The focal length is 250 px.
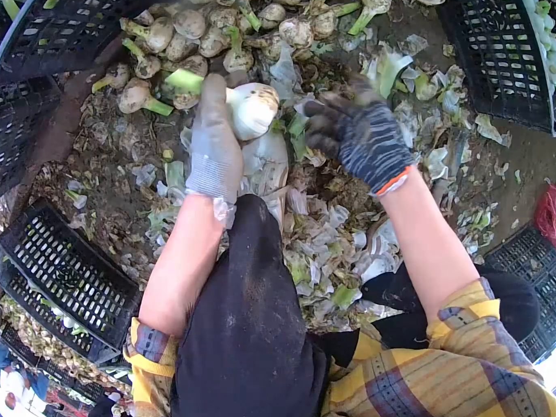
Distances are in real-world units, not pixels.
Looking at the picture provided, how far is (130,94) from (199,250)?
1.070 feet

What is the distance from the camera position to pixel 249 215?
0.294 meters

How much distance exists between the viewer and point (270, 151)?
422 mm

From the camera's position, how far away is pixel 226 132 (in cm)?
22.8

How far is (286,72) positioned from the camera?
1.201ft

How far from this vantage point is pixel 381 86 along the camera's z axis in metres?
0.368

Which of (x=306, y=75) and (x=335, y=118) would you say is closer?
(x=335, y=118)

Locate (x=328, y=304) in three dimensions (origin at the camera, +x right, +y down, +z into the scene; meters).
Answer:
(0.108, 0.211, 0.513)

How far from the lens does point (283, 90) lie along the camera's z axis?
38.7 cm

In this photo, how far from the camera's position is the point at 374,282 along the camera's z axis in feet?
1.624

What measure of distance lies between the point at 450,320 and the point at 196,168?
32.7 cm

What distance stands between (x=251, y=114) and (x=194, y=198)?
105mm

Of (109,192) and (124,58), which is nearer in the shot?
(124,58)

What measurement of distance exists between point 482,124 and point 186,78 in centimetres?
60.7

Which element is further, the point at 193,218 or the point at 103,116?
the point at 103,116

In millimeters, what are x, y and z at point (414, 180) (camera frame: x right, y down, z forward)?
(150, -31, 248)

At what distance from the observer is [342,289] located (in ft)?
1.582

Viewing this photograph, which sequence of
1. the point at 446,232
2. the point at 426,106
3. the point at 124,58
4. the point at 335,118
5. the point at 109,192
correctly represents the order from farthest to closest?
1. the point at 109,192
2. the point at 426,106
3. the point at 124,58
4. the point at 335,118
5. the point at 446,232

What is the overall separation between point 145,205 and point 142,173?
8.3cm

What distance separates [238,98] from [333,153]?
0.135m

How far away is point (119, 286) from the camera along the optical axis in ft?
1.943

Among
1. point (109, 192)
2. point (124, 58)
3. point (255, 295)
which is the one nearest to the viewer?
point (255, 295)

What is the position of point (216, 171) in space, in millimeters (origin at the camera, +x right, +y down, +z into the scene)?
(-60, -35, 236)
